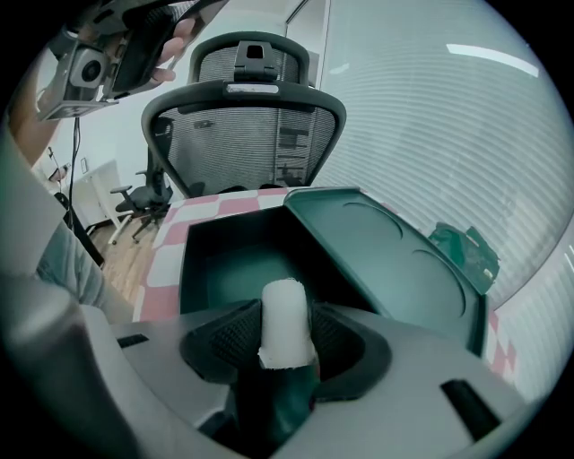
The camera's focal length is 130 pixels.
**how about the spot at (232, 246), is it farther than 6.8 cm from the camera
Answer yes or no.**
yes

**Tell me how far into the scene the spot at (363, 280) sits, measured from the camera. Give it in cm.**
~9.1 cm

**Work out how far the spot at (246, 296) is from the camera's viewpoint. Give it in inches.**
~5.1 in

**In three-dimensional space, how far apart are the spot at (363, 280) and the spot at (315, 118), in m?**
~0.387 m

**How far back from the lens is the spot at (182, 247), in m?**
~0.166 m

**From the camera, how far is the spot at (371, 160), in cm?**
~43.2 cm

